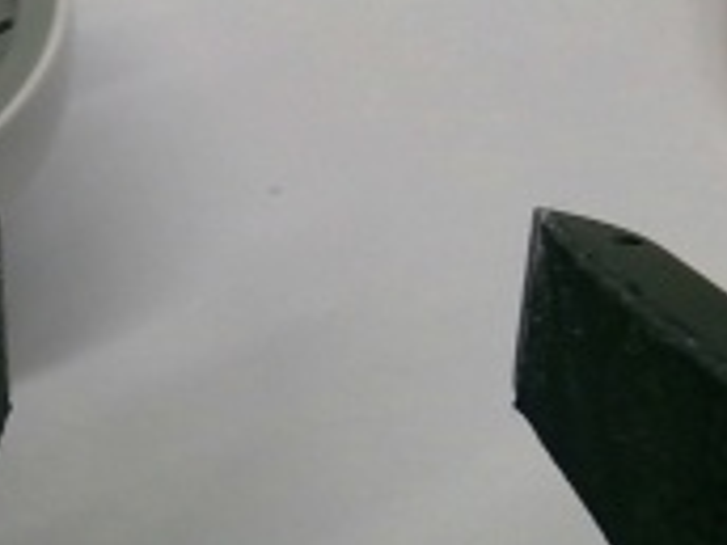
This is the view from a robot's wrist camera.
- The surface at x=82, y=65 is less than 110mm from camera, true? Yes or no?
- No.
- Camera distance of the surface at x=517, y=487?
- Maybe 164mm.
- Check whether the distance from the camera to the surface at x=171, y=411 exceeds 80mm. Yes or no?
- Yes.
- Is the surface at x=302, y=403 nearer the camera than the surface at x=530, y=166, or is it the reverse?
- The surface at x=302, y=403 is closest.
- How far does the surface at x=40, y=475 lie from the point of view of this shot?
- 142mm.
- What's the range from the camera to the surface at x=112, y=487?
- Close to 144mm.
